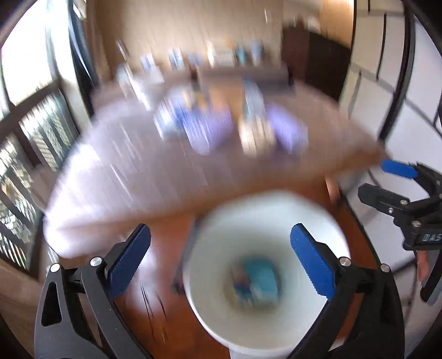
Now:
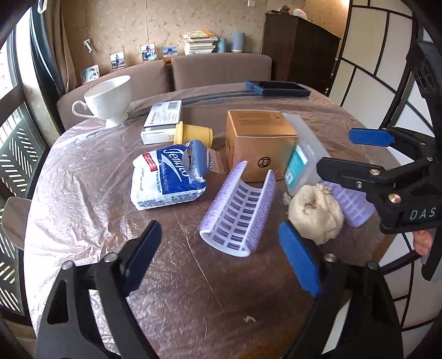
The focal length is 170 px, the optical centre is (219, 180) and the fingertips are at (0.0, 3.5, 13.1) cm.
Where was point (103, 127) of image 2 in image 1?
[139, 108]
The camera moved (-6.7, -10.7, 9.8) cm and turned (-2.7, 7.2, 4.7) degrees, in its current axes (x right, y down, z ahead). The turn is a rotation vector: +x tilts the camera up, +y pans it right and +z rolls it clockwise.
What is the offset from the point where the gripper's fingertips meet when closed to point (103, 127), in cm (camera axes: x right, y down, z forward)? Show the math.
Match in image 1: (139, 108)
Lens distortion: too large to triangulate
Depth ≈ 23.8 cm
Right of the camera ≈ -20.5 cm
Down from the camera ≈ -9.5 cm
Offset = (right, down, depth) - fingertips = (-20.5, -9.5, 23.8) - (0.0, 3.5, 13.1) = (-20.5, -13.0, 10.7) cm
If I closed now, would that point be between the fingertips? no
